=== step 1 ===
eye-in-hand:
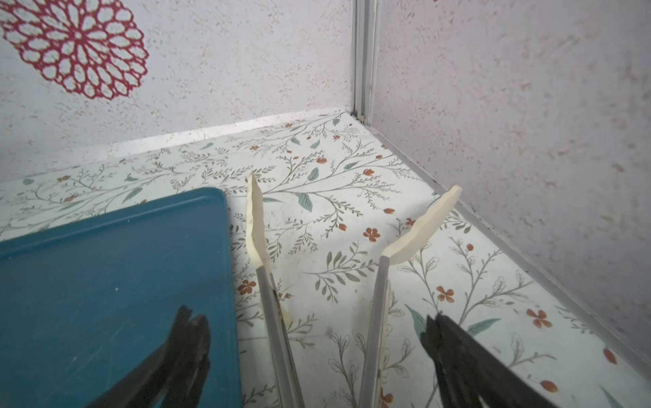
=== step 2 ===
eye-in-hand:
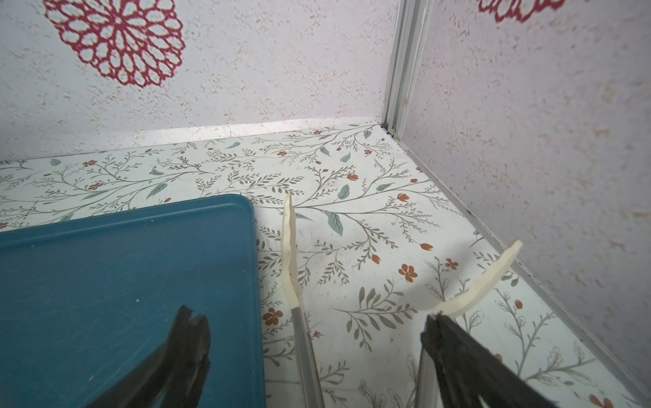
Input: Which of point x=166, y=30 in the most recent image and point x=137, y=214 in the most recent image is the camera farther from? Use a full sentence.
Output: As for point x=166, y=30 in the most recent image and point x=137, y=214 in the most recent image, the farther away is point x=166, y=30 in the most recent image.
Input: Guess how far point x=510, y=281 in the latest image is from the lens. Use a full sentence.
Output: The distance between the lens and point x=510, y=281 in the latest image is 20.8 cm.
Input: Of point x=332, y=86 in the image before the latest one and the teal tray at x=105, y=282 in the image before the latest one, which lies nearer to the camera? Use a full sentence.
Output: Of point x=332, y=86 in the image before the latest one and the teal tray at x=105, y=282 in the image before the latest one, the lower depth value goes to the teal tray at x=105, y=282 in the image before the latest one.
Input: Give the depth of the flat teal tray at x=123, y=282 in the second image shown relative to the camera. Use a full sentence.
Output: Seen from the camera, the flat teal tray at x=123, y=282 in the second image shown lies at a depth of 20.0 cm.
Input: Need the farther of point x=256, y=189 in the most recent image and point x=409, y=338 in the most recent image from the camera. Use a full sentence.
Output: Of point x=256, y=189 in the most recent image and point x=409, y=338 in the most recent image, the one sitting further away is point x=256, y=189 in the most recent image.
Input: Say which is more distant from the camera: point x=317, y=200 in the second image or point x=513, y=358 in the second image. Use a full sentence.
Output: Measured from the camera, the farther of point x=317, y=200 in the second image and point x=513, y=358 in the second image is point x=317, y=200 in the second image.
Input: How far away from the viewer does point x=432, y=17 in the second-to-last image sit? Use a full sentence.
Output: The range from the camera to point x=432, y=17 in the second-to-last image is 30.8 cm.
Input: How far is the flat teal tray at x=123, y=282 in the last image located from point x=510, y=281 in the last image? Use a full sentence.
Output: Going straight from the flat teal tray at x=123, y=282 in the last image to point x=510, y=281 in the last image covers 34.9 cm.
